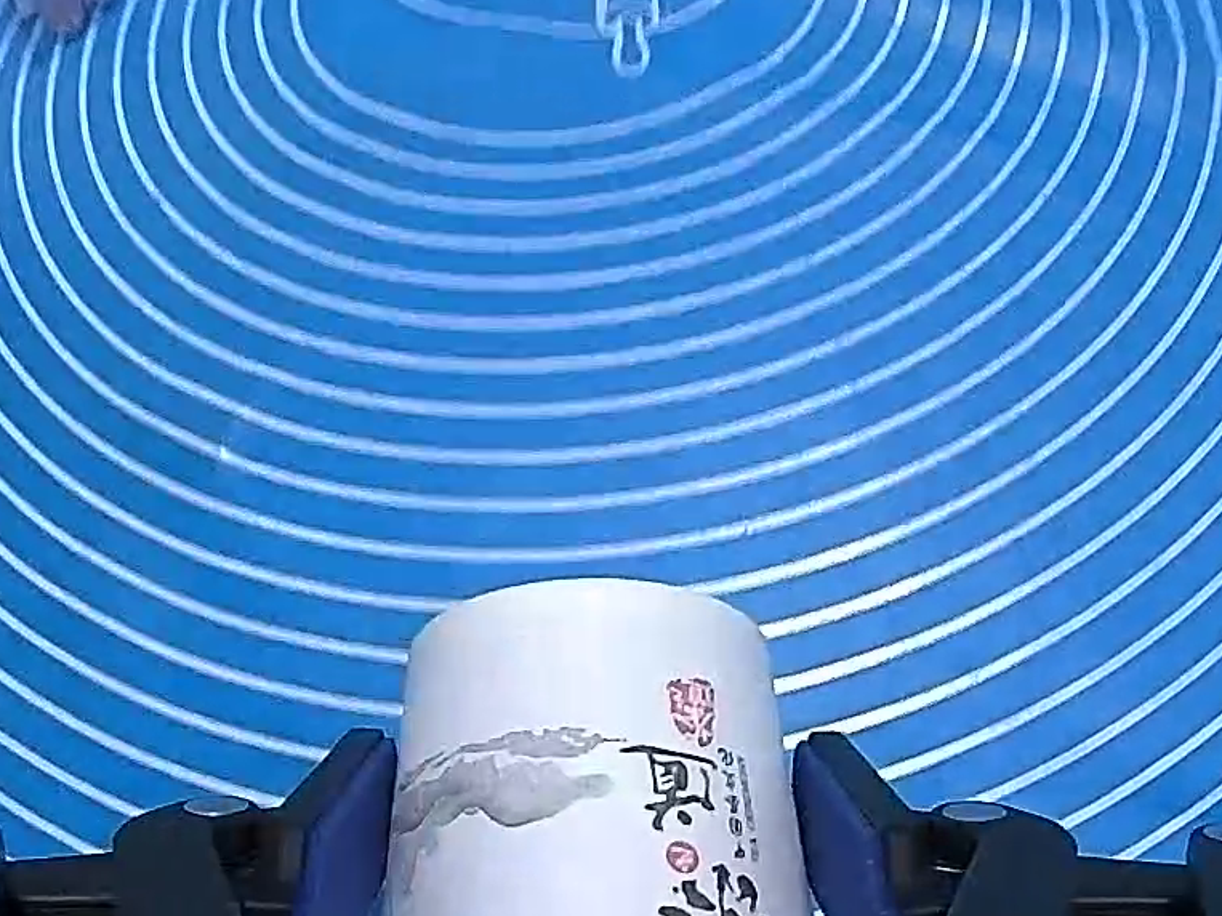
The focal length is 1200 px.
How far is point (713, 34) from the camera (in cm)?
25.5
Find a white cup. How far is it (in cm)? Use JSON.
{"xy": [596, 847], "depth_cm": 10.9}
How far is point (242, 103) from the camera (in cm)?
25.9
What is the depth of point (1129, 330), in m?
0.212
